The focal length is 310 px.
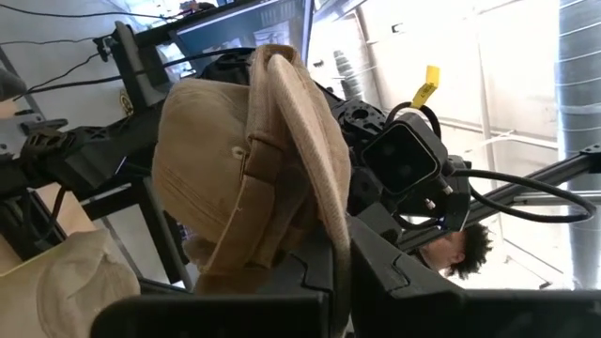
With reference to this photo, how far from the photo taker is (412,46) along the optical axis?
3413 millimetres

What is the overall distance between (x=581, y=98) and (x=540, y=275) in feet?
7.10

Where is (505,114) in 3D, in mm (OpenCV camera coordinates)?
(1749, -503, 2600)

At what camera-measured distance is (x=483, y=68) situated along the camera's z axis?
103.79 inches

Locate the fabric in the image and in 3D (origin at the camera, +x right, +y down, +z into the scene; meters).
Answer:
(254, 160), at (-0.018, -0.005, 0.112)

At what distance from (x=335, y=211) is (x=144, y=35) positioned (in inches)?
38.68

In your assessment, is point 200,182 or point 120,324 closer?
point 120,324

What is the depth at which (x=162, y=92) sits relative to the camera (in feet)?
2.93

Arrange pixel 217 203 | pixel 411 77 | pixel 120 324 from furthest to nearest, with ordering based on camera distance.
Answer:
pixel 411 77 → pixel 217 203 → pixel 120 324

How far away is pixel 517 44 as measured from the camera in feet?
7.44

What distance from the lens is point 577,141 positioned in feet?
5.25

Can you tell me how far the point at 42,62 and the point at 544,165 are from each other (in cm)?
379.3

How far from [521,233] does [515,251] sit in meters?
0.26

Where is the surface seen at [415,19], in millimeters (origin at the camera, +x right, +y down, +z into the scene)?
(1189, -1615, 3184)

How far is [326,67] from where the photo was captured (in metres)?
4.66

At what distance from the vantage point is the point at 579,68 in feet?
4.87

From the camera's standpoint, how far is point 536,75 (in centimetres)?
222.8

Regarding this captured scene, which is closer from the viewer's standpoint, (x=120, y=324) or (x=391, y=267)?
(x=120, y=324)
